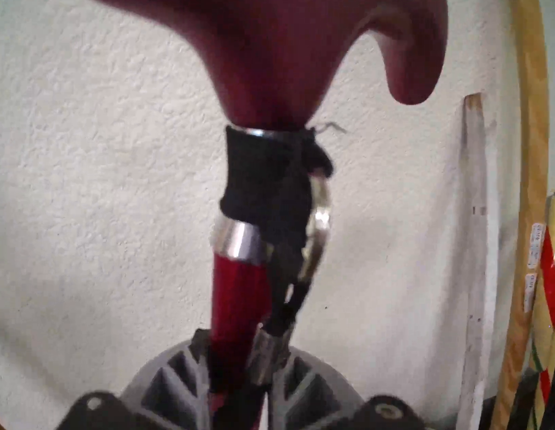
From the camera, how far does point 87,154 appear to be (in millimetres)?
198

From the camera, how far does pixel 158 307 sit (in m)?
0.262

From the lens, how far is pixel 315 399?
91 millimetres

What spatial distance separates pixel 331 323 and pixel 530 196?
0.224m

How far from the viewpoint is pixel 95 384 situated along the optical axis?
0.889ft

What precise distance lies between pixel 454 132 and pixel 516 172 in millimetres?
120

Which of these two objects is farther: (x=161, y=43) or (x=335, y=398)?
(x=161, y=43)

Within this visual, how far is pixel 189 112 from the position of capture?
211mm

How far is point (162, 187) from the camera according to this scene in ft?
0.735

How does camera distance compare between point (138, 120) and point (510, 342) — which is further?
point (510, 342)

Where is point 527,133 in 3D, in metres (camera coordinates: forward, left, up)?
(0.275, -0.215, 0.072)

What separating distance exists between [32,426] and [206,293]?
24.0 centimetres

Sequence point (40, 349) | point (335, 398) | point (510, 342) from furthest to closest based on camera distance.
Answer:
point (510, 342) → point (40, 349) → point (335, 398)

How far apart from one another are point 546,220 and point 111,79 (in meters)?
0.405

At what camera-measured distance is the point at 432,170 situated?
305 millimetres

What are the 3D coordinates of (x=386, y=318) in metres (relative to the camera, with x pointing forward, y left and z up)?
(0.376, -0.127, -0.117)

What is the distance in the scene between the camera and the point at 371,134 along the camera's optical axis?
10.54 inches
